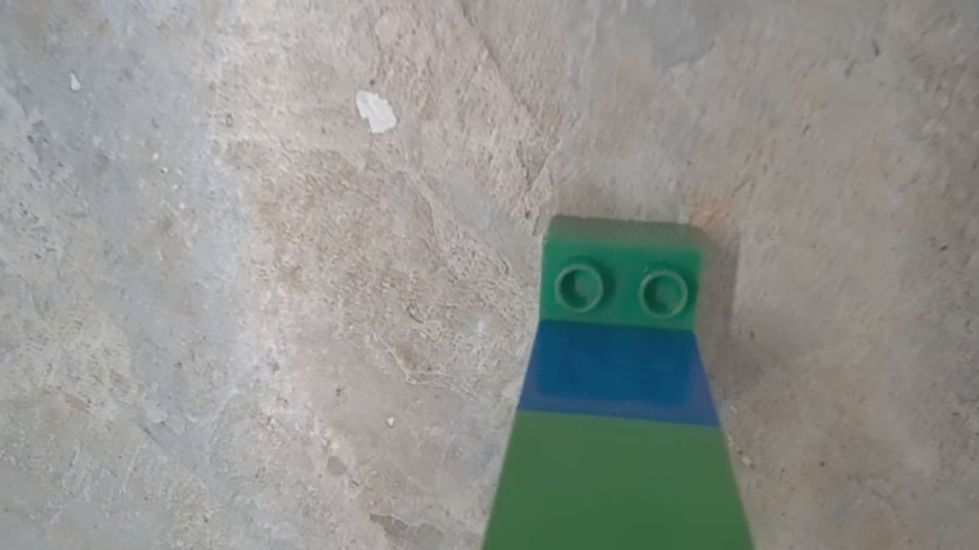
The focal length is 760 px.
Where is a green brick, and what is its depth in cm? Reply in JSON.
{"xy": [619, 271], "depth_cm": 15.2}
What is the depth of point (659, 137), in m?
0.159
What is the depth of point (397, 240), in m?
0.170
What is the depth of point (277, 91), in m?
0.162
